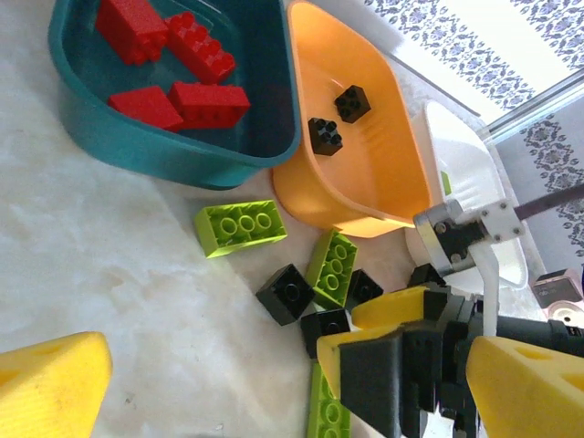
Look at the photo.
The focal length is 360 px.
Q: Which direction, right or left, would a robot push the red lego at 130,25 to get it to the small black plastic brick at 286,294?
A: Right.
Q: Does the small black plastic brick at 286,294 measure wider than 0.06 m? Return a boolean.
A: False
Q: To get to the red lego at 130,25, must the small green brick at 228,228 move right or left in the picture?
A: Left.
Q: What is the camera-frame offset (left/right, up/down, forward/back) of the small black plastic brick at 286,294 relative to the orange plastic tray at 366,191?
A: Left by 0.090 m, then down by 0.087 m, then back by 0.144 m.
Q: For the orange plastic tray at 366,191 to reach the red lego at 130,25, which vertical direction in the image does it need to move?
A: Up.
